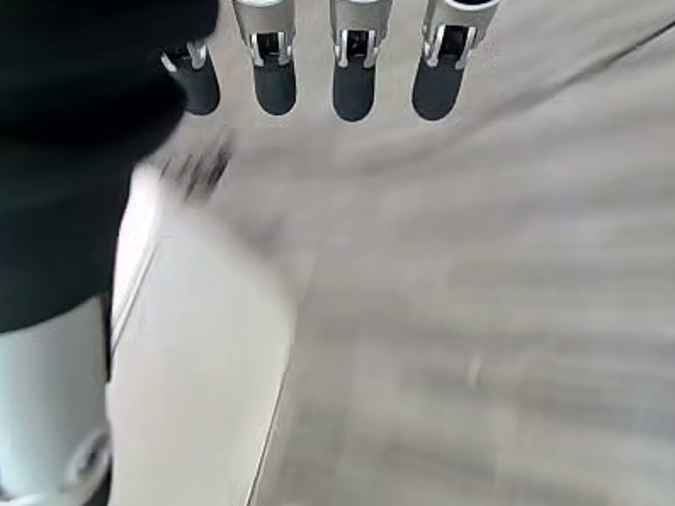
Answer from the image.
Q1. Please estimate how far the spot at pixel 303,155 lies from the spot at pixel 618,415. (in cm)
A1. 83.6

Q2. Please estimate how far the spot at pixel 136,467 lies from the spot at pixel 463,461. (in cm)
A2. 46.1

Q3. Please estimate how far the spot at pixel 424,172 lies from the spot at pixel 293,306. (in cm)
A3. 36.3

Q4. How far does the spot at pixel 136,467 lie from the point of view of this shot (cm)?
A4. 77.8

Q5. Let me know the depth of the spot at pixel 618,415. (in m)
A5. 0.665

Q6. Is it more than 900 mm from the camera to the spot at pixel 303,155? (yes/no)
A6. yes

